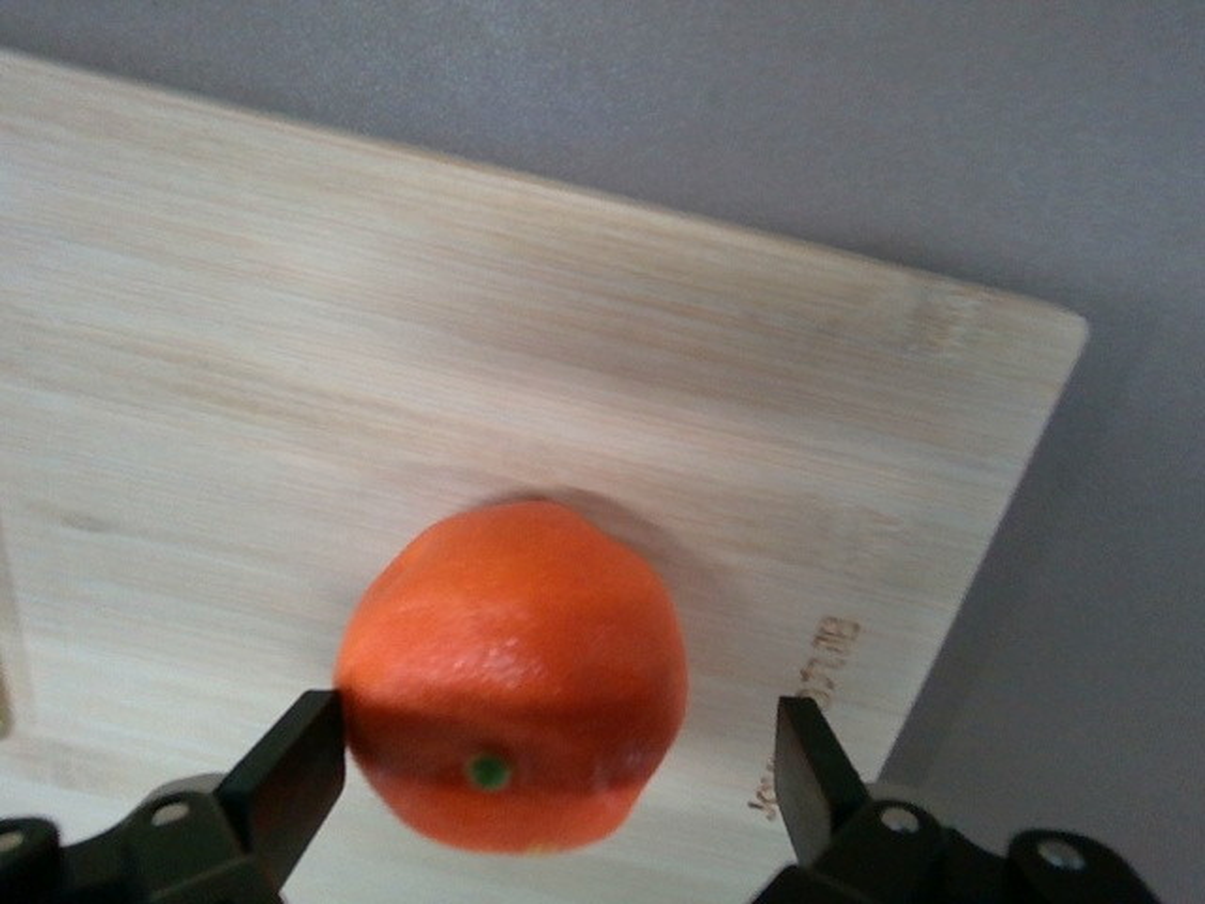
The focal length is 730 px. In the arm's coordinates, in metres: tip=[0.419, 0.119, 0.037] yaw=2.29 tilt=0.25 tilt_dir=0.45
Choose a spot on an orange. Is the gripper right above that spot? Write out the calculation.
Orange: at (513, 673)
Going straight down, the gripper lands at: (562, 736)
Offset right in the picture ≈ -0.005 m
Offset up in the picture ≈ 0.031 m
Picture right, in the arm's axes = (cos(yaw), sin(yaw)) = (cos(2.29), sin(2.29)) = (-0.659, 0.752)
Picture up, in the arm's axes = (-sin(yaw), cos(yaw)) = (-0.752, -0.659)
Move = offset right × picture right + offset up × picture up = -0.005 × (-0.659, 0.752) + 0.031 × (-0.752, -0.659) = (-0.020, -0.024) m
New position = tip + move = (0.419, 0.119) + (-0.020, -0.024) = (0.399, 0.095) m
Distance to move = √((-0.020)² + (-0.024)²) = 0.031 m
Lined up (within 0.02 m)? 0.031 ≥ 0.02, so no
